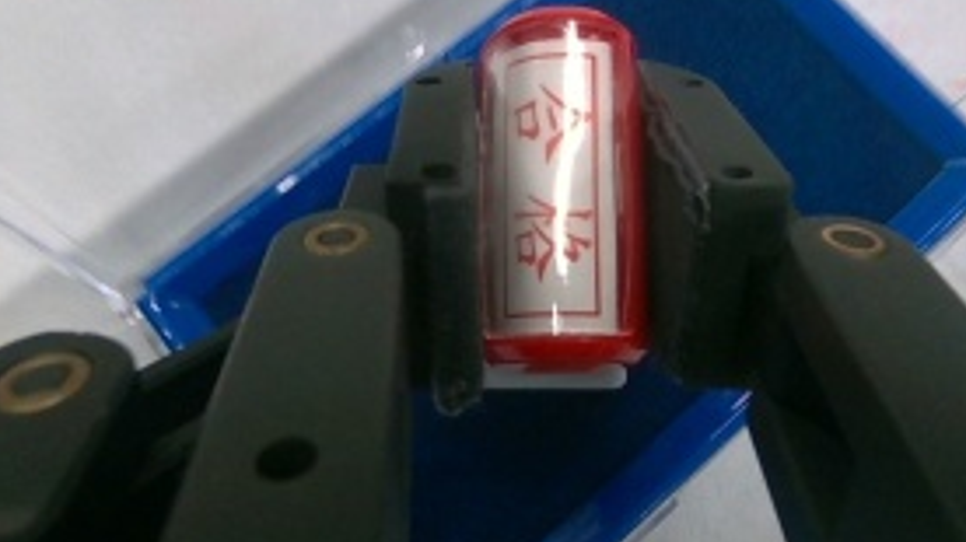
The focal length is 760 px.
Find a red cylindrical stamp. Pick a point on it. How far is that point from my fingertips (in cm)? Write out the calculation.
Where the fingertips would meet: pixel (534, 166), depth ≈ 10.8 cm
Red cylindrical stamp: pixel (558, 71), depth ≈ 10.1 cm
Forward = object depth - fingertip depth = 10.1 - 10.8 = -0.7 cm
Right of the fingertips ≈ 0.3 cm
Down from the fingertips ≈ -1.2 cm
Total distance = √(forward² + right² + down²) = √((-0.7)² + 0.3² + (-1.2)²) = 1.4 cm
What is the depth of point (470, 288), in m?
0.087
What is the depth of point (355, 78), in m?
0.154
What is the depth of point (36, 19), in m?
0.156
